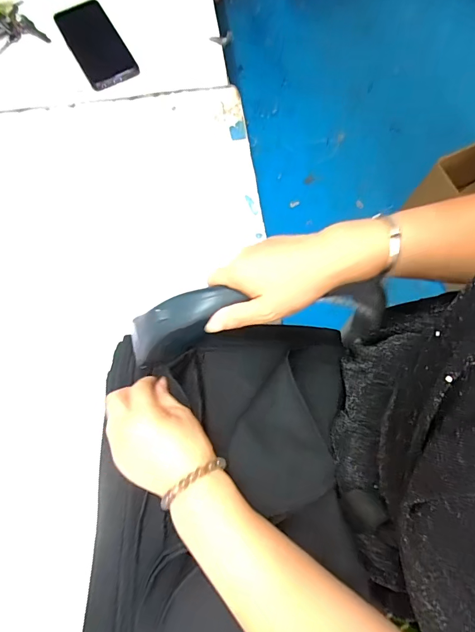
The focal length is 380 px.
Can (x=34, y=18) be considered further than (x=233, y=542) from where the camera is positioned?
Yes

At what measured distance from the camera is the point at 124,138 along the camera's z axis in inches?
22.78

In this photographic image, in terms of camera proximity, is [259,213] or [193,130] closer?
[259,213]

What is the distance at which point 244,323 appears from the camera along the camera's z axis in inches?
13.75

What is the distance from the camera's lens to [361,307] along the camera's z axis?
41.8cm

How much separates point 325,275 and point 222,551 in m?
0.240

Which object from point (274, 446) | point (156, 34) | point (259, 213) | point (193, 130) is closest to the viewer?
point (274, 446)

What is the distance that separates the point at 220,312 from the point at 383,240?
154 mm

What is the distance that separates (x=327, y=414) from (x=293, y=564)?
13.9 cm

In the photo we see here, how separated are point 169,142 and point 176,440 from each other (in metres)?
0.451

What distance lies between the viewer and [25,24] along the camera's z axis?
61.0 centimetres

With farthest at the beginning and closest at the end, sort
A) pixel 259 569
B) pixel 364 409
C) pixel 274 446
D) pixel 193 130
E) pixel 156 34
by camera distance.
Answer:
pixel 156 34 > pixel 193 130 > pixel 274 446 > pixel 364 409 > pixel 259 569

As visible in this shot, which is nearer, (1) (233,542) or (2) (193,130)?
(1) (233,542)

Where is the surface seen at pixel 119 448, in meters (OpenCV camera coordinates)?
(-0.111, 0.125, 0.356)

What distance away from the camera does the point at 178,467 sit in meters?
0.328

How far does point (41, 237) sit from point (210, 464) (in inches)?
19.00

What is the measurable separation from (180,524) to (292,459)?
120 millimetres

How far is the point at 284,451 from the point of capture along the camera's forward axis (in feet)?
1.230

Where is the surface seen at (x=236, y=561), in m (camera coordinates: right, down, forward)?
(0.000, 0.190, 0.291)

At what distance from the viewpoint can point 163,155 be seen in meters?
0.589

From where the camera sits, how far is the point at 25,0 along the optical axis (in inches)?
24.58

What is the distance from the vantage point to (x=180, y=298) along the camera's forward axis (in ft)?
1.198

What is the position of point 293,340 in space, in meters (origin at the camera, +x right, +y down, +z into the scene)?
(0.062, 0.027, 0.419)
